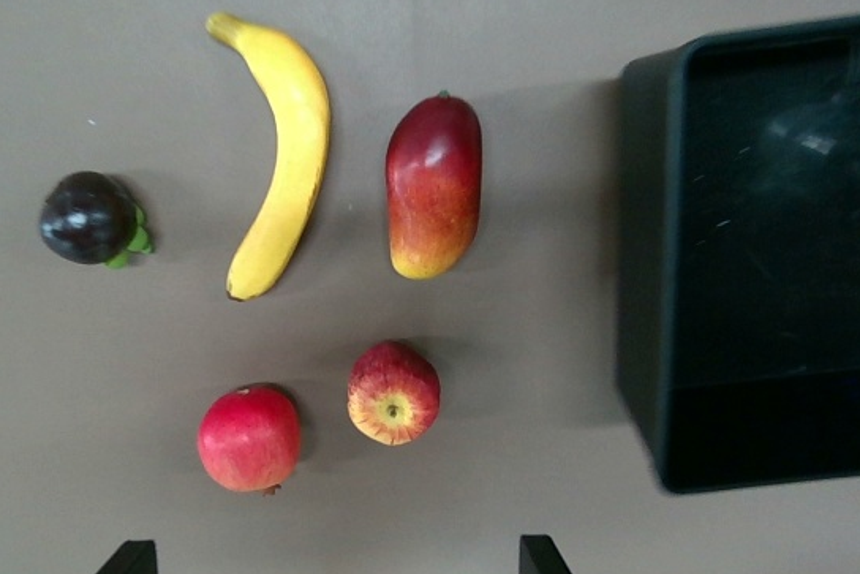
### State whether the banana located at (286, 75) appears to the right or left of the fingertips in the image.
left

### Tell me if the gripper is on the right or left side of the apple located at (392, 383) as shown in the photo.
left

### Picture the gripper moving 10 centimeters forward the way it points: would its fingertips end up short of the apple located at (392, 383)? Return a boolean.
True

